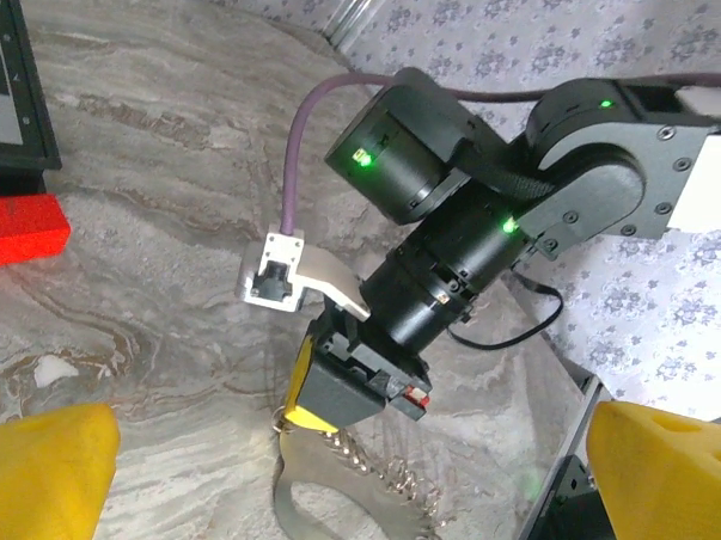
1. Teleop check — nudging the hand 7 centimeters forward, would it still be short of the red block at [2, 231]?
yes
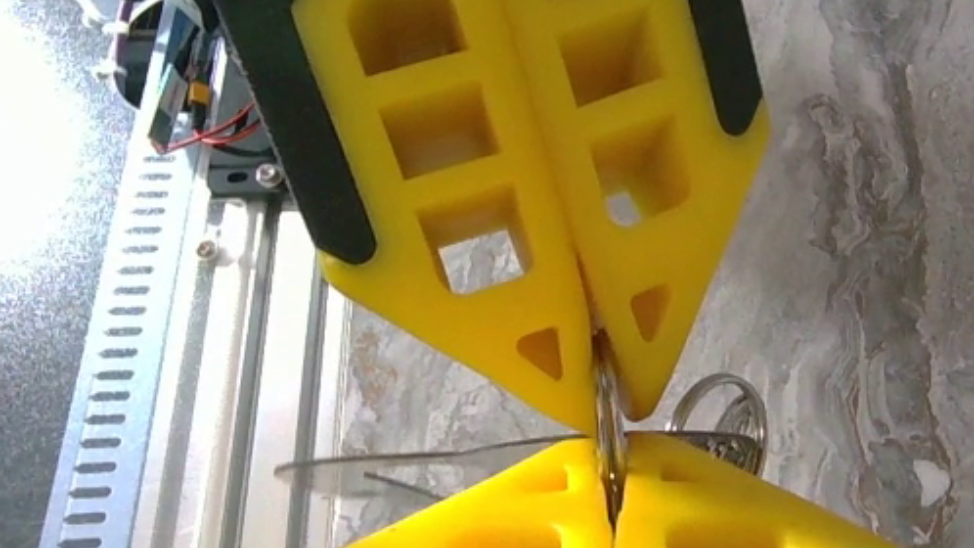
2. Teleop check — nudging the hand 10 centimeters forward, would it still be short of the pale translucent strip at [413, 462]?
yes
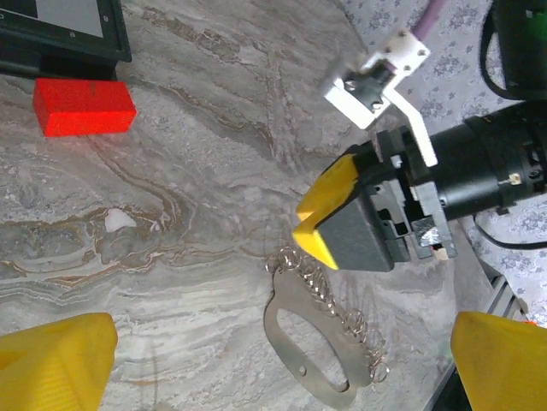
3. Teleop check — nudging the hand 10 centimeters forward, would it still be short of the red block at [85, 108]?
yes
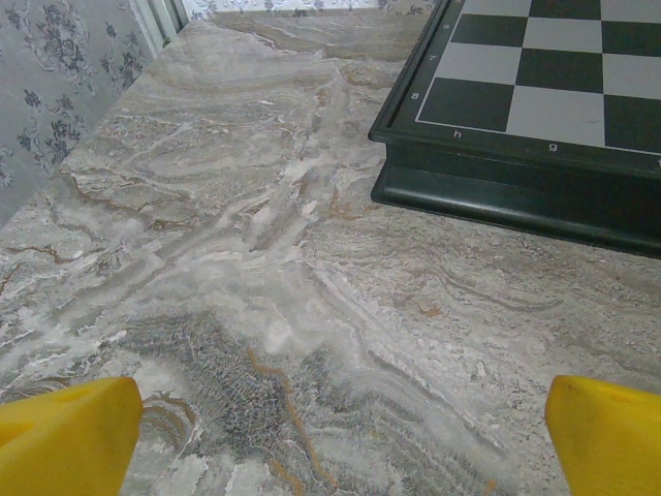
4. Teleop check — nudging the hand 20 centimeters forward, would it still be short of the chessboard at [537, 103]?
no
